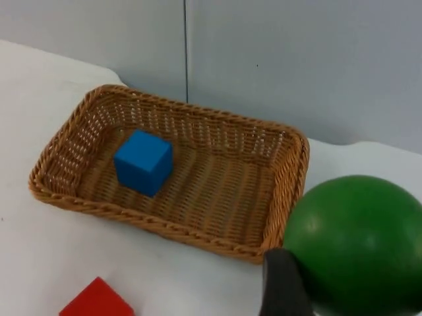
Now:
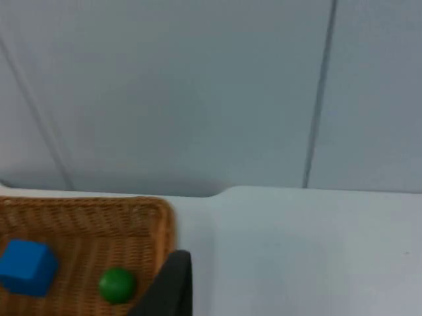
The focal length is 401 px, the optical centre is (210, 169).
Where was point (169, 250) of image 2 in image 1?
[300, 183]
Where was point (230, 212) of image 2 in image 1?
[361, 166]
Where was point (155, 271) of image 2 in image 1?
[277, 202]
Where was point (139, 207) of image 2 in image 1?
[268, 132]
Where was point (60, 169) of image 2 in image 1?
[184, 80]
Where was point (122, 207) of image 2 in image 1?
[250, 127]
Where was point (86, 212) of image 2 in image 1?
[210, 124]
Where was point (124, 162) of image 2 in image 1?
[254, 86]
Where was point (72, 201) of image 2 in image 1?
[200, 109]
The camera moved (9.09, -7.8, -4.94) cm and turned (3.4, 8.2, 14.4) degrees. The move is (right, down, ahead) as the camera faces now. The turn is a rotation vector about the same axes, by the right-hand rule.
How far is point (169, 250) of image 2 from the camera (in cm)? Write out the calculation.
Match in image 1: (300, 183)
Lens distortion: small
Without the rotation = (300, 183) rotated by (-3.4, -8.2, -14.4) degrees = (245, 191)
Shift in x = 245 - 169 = 76 px
Pixels from centre = 245 - 210 = 35 px
Depth = (focal length × move right - pixels from centre × move ahead) / shift = (401 × 9.09 - 35 × (-4.94)) / 76 = (3645.09 - (-172.9)) / 76 = 3817.99 / 76 = 50.2 cm
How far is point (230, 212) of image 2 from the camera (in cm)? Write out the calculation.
Match in image 1: (361, 166)
Lens distortion: small
Without the rotation = (361, 166) rotated by (-3.4, -8.2, -14.4) degrees = (297, 160)
Shift in x = 297 - 230 = 67 px
Pixels from centre = 297 - 210 = 87 px
Depth = (focal length × move right - pixels from centre × move ahead) / shift = (401 × 9.09 - 87 × (-4.94)) / 67 = (3645.09 - (-429.78)) / 67 = 4074.87 / 67 = 60.8 cm
